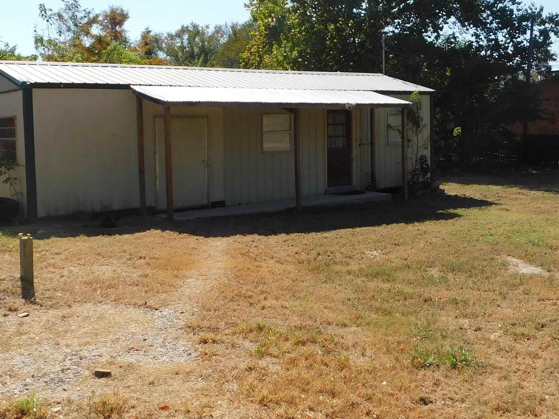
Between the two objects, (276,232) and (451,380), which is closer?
(451,380)

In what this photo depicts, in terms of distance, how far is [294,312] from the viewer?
6.57 meters

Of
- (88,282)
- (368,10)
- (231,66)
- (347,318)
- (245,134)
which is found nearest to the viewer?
(347,318)

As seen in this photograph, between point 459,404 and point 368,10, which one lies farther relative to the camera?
point 368,10

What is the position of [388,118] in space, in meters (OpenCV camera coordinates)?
(2.86, -2.39, 16.68)

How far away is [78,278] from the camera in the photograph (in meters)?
7.79

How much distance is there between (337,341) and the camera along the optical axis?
5.70m

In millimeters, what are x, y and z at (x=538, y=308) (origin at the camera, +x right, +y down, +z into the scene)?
(2682, 1029, 6583)

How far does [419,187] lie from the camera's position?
1718 cm

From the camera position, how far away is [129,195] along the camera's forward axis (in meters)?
13.0

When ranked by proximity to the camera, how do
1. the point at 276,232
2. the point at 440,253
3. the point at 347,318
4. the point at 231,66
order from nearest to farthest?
the point at 347,318, the point at 440,253, the point at 276,232, the point at 231,66

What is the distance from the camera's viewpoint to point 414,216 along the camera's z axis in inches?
516

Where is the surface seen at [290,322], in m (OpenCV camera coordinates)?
(0.12, 1.07, 6.23)

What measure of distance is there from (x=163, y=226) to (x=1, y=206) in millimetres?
2845

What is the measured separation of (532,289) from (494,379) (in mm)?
2829

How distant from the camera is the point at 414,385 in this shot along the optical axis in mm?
4741

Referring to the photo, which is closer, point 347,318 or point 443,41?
point 347,318

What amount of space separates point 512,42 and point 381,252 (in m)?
19.0

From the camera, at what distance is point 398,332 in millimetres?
5912

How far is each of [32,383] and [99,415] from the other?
0.80 metres

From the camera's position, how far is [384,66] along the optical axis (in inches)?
974

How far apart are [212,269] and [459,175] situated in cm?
1725

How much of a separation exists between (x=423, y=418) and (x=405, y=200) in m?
11.4
